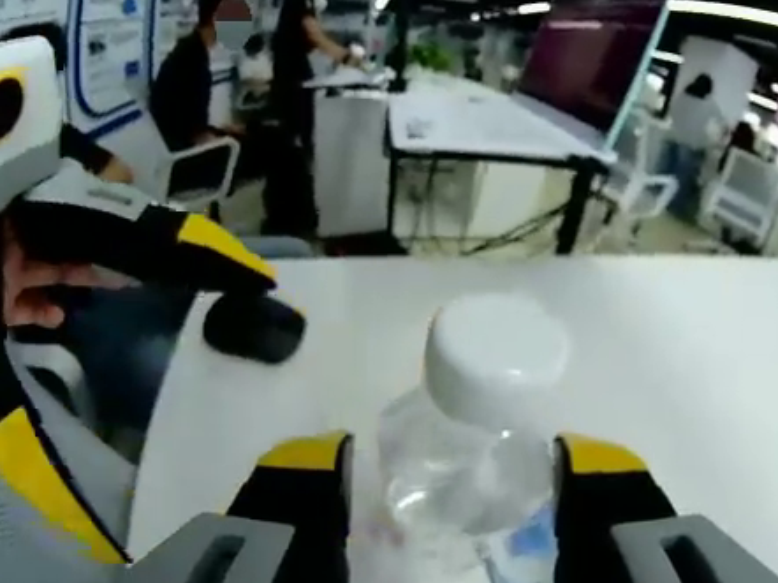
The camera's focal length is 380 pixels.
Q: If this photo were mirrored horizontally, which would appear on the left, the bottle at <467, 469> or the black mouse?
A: the bottle
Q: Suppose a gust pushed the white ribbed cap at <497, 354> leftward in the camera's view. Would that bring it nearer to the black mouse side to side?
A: yes
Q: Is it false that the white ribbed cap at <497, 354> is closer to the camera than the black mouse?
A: no
